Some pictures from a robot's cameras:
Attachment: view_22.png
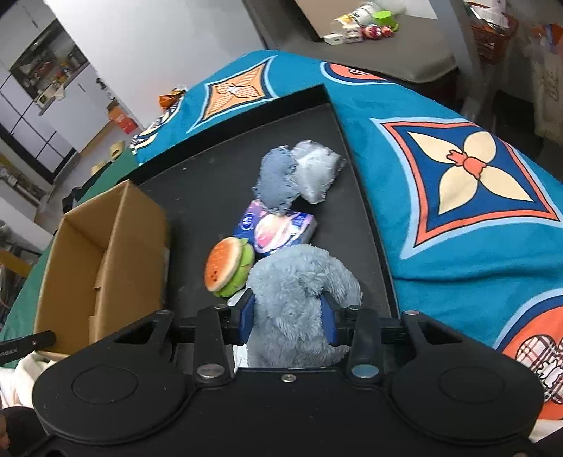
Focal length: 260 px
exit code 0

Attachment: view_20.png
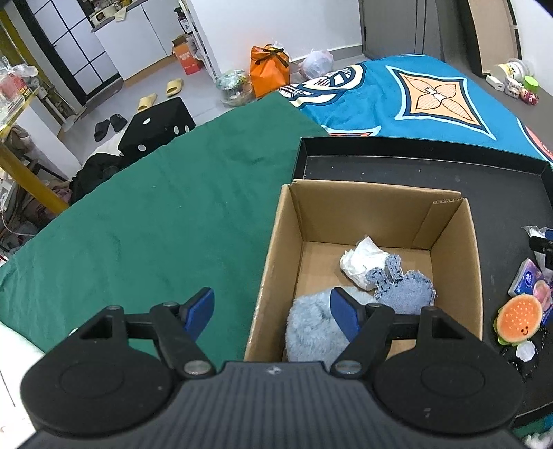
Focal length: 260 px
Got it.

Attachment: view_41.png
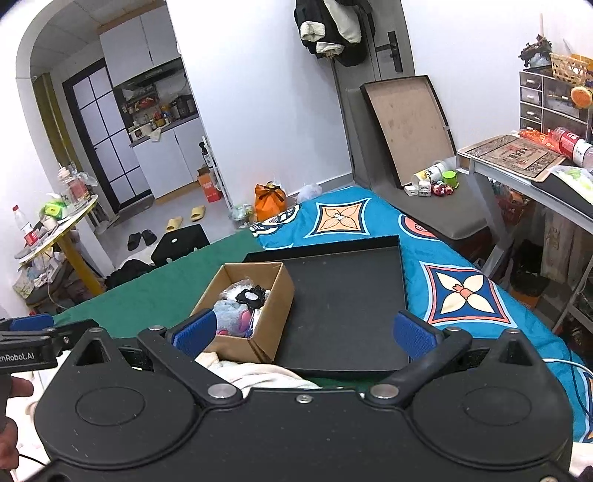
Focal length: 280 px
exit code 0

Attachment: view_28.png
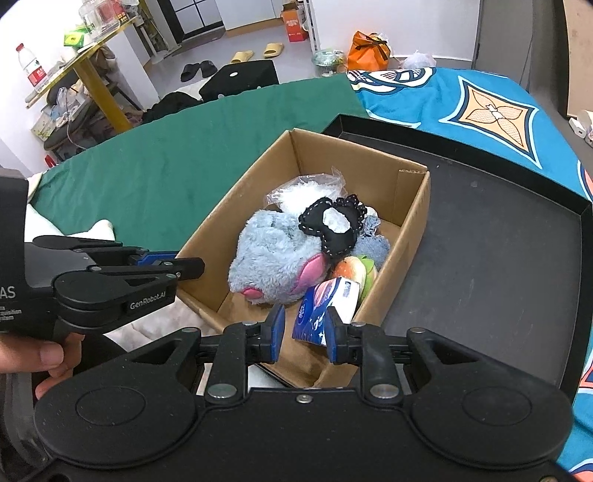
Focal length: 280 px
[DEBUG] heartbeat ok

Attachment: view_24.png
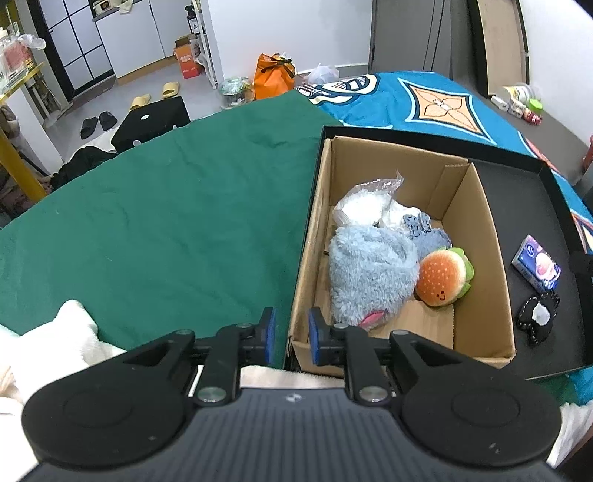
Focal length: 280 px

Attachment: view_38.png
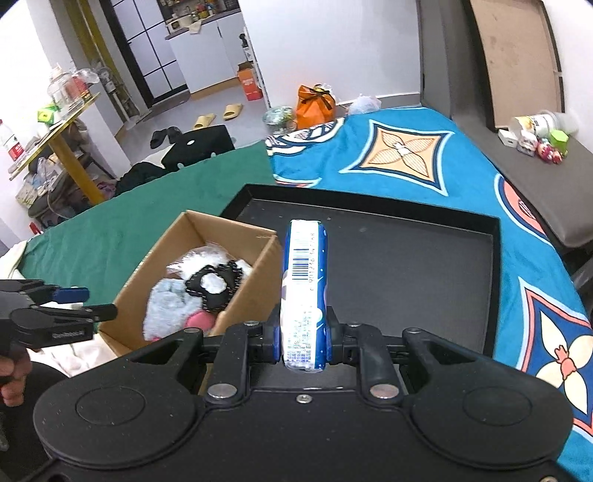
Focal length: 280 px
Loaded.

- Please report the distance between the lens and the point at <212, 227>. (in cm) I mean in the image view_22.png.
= 30.1
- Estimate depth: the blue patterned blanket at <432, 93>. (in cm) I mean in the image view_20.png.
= 35.8
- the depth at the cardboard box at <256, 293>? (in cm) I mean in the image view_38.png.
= 26.2
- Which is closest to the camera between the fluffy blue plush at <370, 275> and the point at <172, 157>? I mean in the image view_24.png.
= fluffy blue plush at <370, 275>
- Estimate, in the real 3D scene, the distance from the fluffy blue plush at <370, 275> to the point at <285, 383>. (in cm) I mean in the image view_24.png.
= 10.0
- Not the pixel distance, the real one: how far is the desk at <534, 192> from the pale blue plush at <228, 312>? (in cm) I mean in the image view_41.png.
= 61.0
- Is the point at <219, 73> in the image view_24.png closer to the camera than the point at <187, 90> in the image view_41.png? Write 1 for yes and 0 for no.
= 1
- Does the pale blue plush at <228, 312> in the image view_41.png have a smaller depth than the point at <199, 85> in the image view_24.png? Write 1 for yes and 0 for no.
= 1
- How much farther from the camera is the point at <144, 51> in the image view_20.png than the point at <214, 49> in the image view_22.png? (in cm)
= 46.8
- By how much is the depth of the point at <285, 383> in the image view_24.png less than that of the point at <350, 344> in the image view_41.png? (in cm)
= 29.6
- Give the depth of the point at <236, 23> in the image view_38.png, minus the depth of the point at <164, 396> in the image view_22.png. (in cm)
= 174.1
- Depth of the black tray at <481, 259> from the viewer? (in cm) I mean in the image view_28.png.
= 26.3
